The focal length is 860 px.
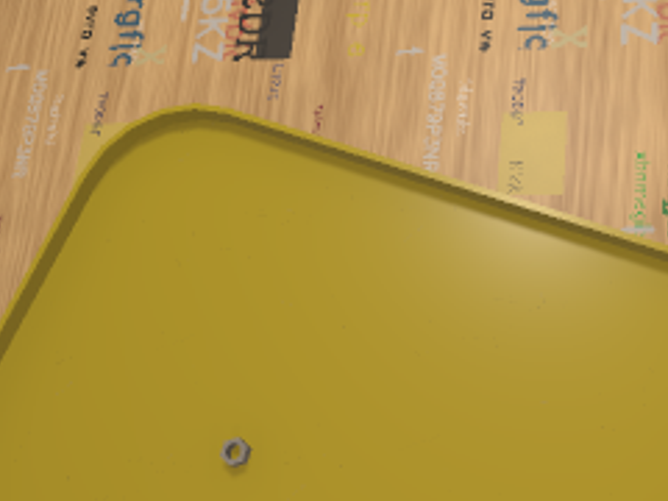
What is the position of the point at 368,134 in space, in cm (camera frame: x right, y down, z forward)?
(1.6, -4.8, 37.7)

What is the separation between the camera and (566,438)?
300 mm

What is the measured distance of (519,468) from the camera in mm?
301

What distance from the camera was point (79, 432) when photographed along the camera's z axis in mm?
360

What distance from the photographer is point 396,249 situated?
0.349m

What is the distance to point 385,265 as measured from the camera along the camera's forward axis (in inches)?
13.70

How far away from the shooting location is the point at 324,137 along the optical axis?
14.53 inches

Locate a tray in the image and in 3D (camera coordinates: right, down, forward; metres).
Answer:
[385,488], at (0.019, 0.088, 0.313)

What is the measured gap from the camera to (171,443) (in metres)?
0.346

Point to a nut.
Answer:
[240,457]

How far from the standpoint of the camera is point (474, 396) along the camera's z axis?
316mm
